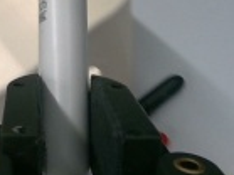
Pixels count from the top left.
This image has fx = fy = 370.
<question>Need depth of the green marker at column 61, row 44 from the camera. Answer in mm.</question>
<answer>96</answer>
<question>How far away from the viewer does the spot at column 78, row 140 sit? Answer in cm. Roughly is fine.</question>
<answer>9</answer>
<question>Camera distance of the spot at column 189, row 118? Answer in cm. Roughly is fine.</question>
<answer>33</answer>
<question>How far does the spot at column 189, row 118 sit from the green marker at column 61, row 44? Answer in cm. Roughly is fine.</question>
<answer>24</answer>
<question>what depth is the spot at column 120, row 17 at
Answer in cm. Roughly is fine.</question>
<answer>21</answer>
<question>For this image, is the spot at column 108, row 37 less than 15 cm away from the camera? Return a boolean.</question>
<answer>False</answer>
